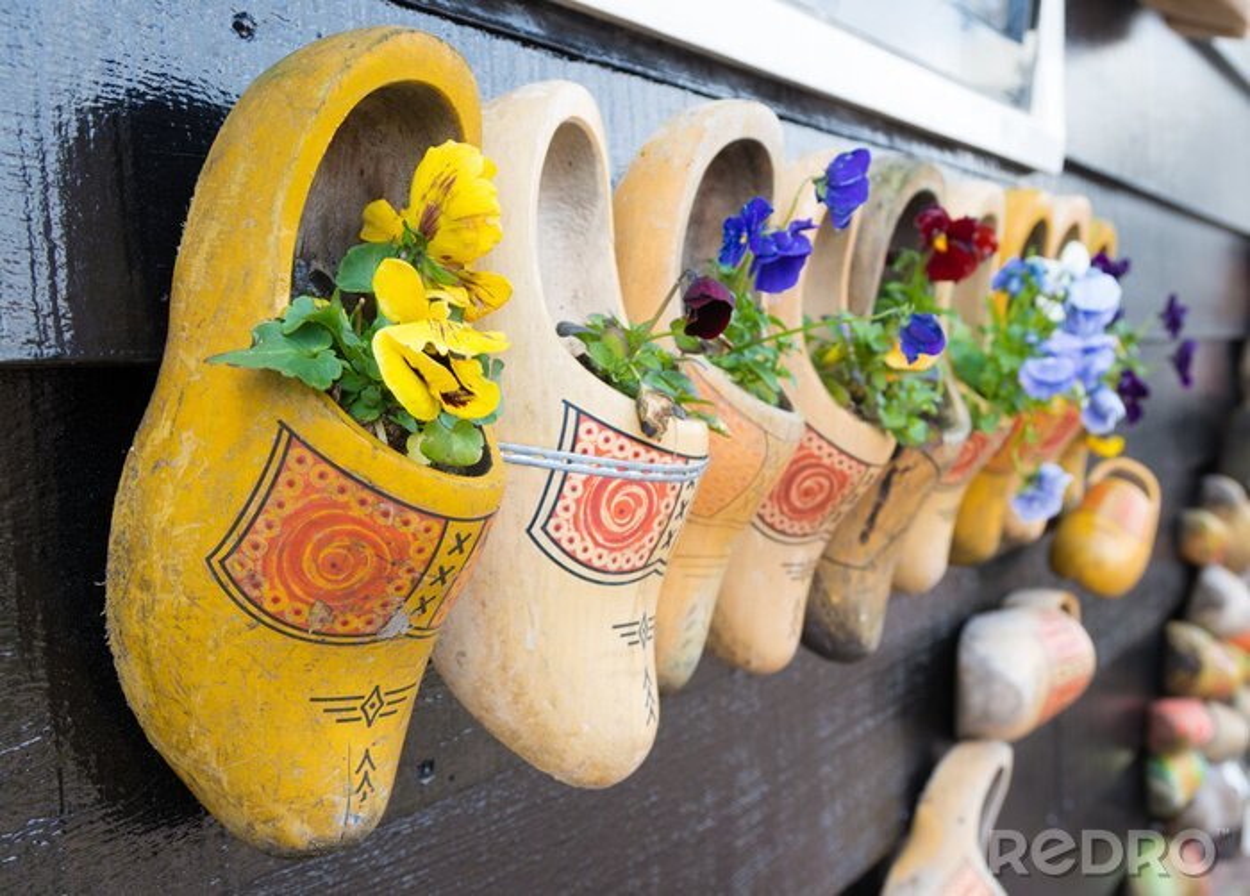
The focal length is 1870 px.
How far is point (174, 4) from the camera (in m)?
0.739
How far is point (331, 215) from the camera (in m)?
0.737
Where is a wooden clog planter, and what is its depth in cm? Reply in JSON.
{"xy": [286, 479], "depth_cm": 64.7}
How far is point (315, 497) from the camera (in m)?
0.649
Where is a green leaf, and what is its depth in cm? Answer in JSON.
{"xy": [290, 354], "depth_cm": 63.9}
